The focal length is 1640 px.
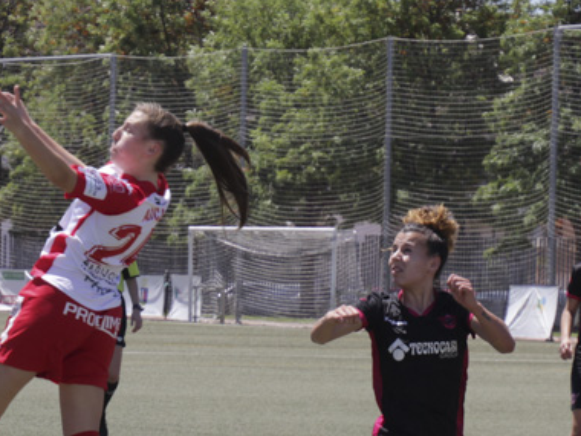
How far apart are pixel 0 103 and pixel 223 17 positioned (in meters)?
47.4

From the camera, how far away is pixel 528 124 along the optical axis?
130 ft

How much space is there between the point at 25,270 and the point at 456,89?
12.0 m

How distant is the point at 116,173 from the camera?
6.65 meters

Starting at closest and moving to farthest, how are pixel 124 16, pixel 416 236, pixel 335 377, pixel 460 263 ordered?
pixel 416 236
pixel 335 377
pixel 460 263
pixel 124 16

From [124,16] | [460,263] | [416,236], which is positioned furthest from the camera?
[124,16]

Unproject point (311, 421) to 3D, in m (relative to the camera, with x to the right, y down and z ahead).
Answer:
(0.21, 2.10, 16.90)

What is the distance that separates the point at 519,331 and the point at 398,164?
6.79m

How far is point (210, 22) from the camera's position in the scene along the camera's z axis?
55867 millimetres

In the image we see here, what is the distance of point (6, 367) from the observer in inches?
259

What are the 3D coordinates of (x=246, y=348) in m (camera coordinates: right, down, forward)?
(-0.81, 2.40, 30.24)

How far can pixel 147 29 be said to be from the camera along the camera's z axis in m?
55.9

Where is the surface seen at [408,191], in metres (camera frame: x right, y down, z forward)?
(2.96, -0.65, 41.15)

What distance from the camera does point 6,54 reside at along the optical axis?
59.3m

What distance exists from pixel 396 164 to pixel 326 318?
35.2m

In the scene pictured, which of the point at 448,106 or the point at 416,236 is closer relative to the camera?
the point at 416,236

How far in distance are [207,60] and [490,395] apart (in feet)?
81.5

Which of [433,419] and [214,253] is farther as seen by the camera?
[214,253]

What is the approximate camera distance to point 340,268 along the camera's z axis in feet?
136

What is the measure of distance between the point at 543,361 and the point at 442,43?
15000 millimetres

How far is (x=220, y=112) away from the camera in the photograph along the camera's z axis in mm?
44106

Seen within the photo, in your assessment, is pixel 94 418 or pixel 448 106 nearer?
pixel 94 418

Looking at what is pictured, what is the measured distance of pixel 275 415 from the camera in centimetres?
1743
